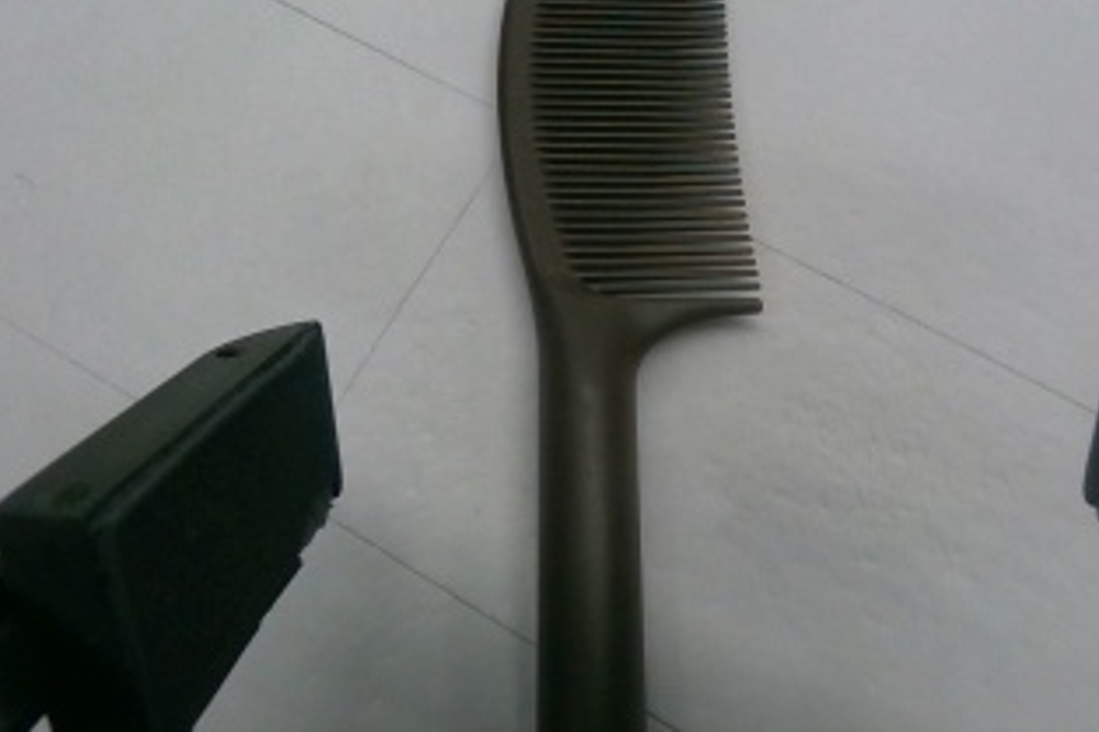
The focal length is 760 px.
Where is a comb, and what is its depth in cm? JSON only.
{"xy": [628, 243], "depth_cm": 16.0}
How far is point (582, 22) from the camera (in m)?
0.17
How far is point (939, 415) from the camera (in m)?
0.15
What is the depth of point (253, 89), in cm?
17.4
